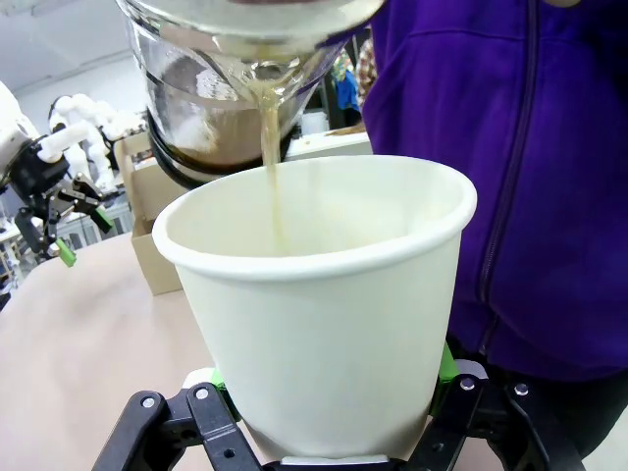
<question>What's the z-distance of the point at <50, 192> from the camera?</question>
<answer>roughly 383 mm</answer>
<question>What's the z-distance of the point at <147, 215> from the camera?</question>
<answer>roughly 511 mm</answer>
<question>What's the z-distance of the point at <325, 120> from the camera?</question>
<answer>roughly 4817 mm</answer>
